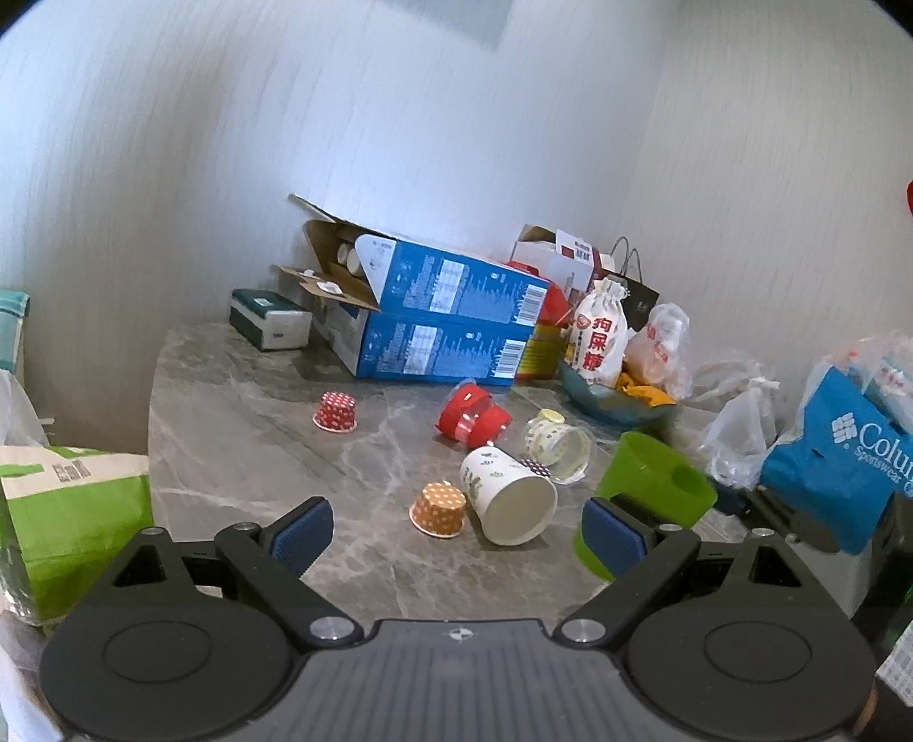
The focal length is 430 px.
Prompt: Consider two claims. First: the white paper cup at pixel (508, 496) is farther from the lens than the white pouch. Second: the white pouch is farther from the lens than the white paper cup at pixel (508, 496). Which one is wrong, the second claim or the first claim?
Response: The first claim

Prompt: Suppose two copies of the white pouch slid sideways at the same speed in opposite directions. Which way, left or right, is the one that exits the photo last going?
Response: Left

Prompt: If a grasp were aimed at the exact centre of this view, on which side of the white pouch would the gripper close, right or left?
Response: Left

